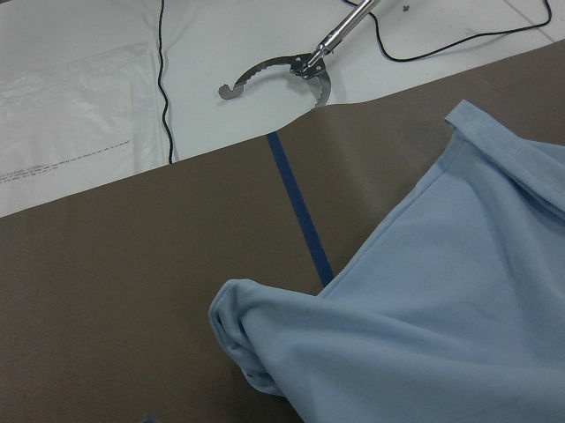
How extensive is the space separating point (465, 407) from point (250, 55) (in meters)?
0.545

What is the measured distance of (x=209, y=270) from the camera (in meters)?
0.310

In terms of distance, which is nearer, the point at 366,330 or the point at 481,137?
the point at 366,330

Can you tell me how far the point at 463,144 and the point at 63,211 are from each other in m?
0.343

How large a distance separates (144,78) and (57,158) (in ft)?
0.572

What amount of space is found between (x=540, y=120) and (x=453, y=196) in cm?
11.3

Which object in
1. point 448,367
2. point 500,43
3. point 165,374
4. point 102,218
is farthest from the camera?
point 500,43

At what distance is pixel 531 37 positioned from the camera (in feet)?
1.835

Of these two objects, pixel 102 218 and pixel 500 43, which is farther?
pixel 500 43

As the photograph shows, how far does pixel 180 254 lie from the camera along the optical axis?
1.055 feet

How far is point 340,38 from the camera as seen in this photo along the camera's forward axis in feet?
1.889

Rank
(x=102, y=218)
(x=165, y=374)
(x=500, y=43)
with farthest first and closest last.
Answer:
(x=500, y=43) > (x=102, y=218) > (x=165, y=374)

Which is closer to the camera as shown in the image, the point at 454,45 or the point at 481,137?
the point at 481,137

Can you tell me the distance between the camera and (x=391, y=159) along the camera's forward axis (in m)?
0.343

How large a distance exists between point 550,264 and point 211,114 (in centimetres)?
43.4

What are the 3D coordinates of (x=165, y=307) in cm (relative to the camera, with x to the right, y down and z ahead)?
(-8.5, 6.8, 29.9)

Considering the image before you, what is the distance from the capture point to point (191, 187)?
1.169 feet

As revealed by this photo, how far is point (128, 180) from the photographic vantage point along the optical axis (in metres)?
0.371

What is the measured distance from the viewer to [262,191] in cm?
34.3

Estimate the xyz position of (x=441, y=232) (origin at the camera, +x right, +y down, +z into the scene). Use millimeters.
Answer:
(116, 13, 301)

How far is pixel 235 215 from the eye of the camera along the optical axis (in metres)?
0.334

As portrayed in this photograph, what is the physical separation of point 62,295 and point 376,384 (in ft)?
0.787

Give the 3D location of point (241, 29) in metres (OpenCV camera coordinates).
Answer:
(-0.067, -0.297, 0.660)
